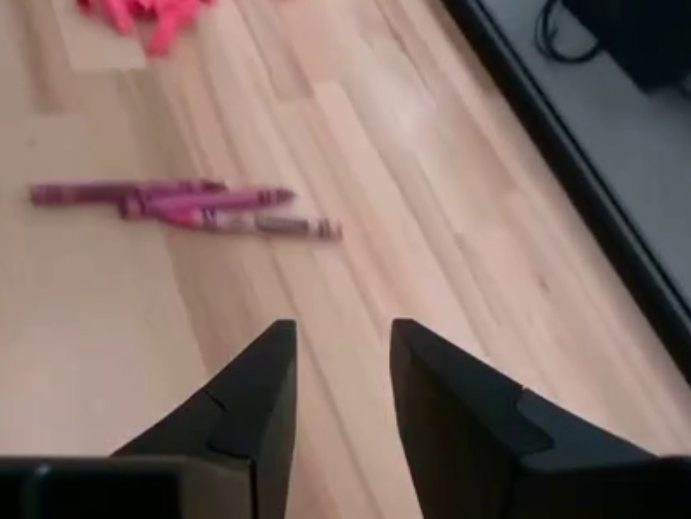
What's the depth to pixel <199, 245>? 26.4 cm or so.
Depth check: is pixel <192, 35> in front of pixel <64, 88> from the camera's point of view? no
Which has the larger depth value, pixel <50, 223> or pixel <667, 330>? Pixel <667, 330>, I'd say.
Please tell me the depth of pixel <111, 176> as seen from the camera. It's roughly 26.2 cm from the lens.
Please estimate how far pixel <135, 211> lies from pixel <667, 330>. The distance is about 32.0 cm.
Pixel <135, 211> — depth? I'd say 25.3 cm.
